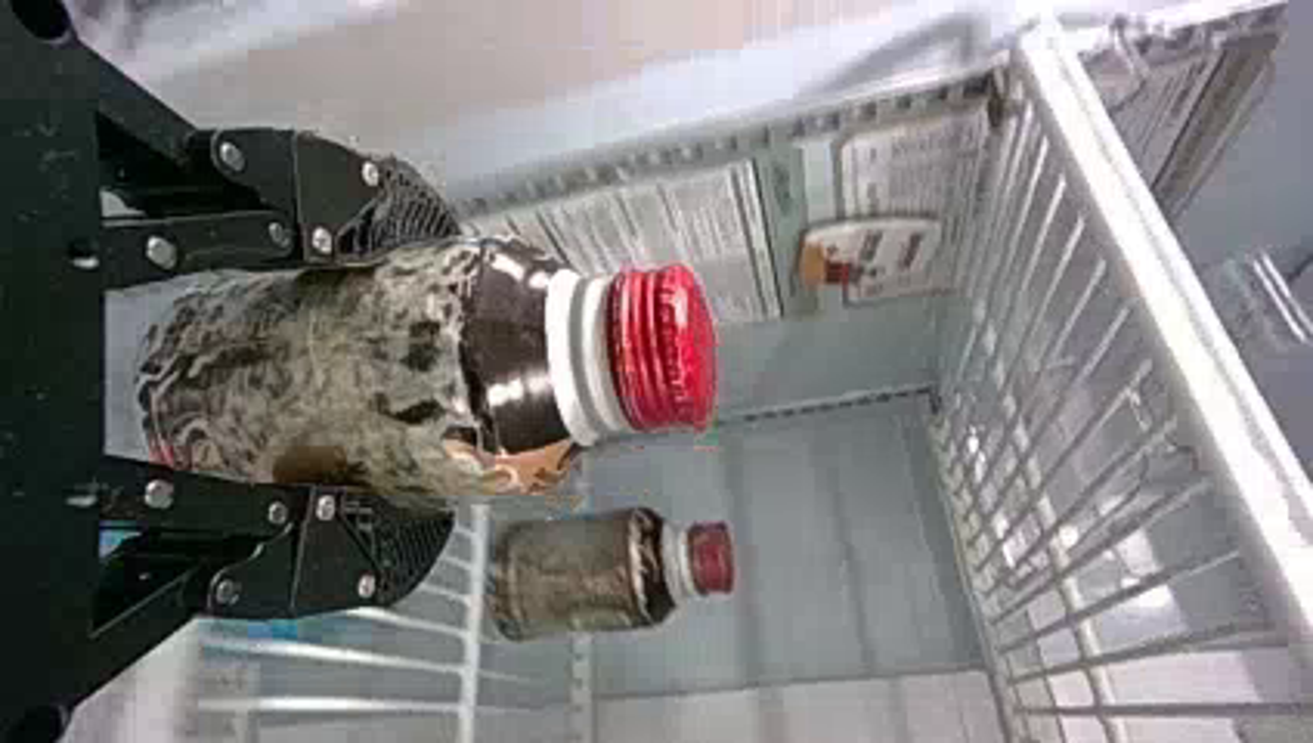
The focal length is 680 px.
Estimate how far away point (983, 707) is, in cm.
41.4
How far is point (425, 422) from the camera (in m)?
0.130
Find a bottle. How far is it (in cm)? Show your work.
Pixel: (599, 571)
Edges: (489, 584), (732, 557)
Span in pixels = sqrt((732 - 489)^2 + (584 - 557)^2) = 244 px
True span ≈ 12.8 cm
Distance = focal length * true span / span in pixels = 680 * 12.8 / 244 = 35.7 cm
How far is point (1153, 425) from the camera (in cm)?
18.0
